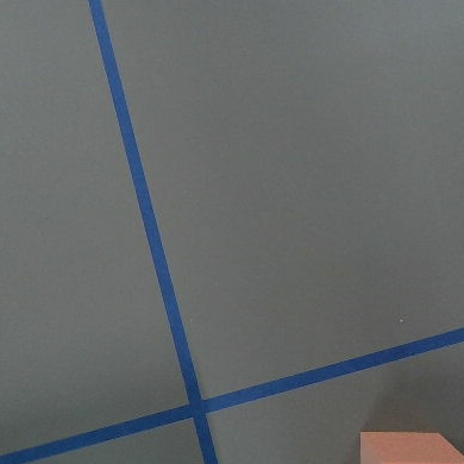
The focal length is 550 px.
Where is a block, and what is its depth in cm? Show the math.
Position in the image: (384, 449)
Opposite edges: (361, 449), (456, 449)
Size in pixels = 456 - 361 = 95 px
Physical size ≈ 6.5 cm
Distance = focal length * physical size / size in pixels = 550 * 6.5 / 95 = 37.6 cm
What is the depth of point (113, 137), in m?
0.443
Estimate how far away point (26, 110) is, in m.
0.445
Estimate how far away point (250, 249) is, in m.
0.434
